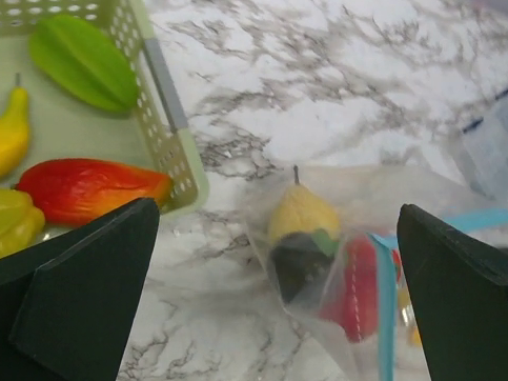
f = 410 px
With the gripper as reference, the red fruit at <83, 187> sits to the left.
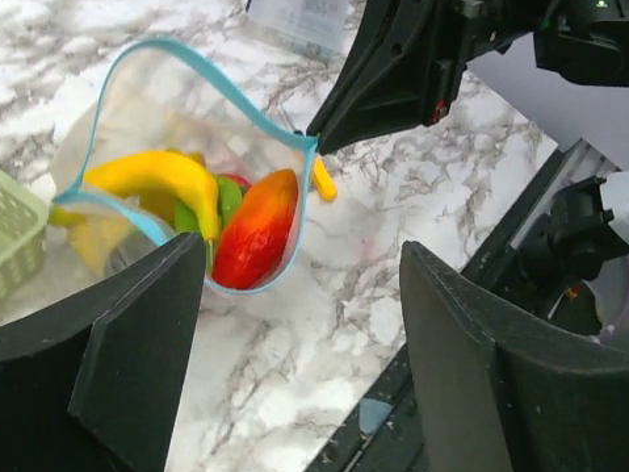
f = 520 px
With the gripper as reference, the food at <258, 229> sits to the left.
